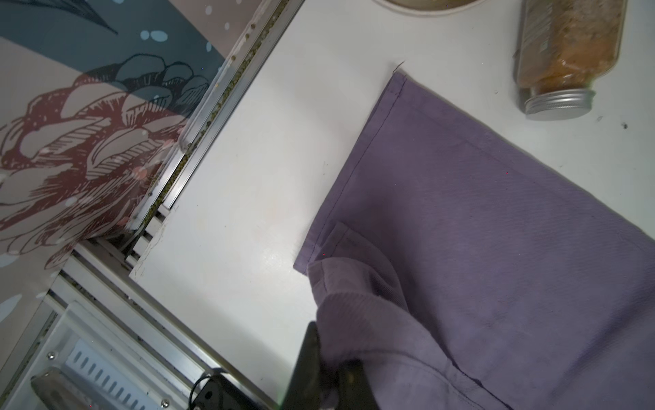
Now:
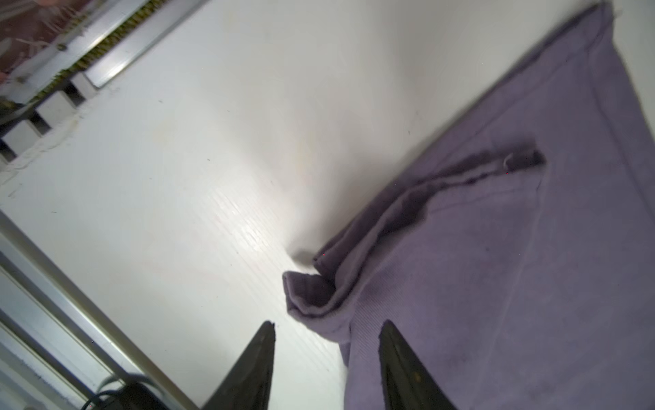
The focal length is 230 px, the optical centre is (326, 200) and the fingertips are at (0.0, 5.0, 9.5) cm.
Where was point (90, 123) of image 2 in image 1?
[169, 228]
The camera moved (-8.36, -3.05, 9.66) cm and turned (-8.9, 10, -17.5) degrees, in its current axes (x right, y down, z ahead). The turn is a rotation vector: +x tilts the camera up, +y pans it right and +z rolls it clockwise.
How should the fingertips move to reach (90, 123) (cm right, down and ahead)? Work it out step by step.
Match in image 1: (169, 228)
Lens distortion: small, but non-square pixels can throw off triangulation
Depth by eye ≈ 13.3 cm
Right of the camera ≈ -13.7 cm
Down from the camera ≈ -4.2 cm
From the fingertips = (right, down, depth) − fingertips = (-13.7, -4.2, 13.3) − (0.0, 5.0, 9.5) = (-13.7, -9.2, 3.8) cm
Is that point where the fingertips would close? no
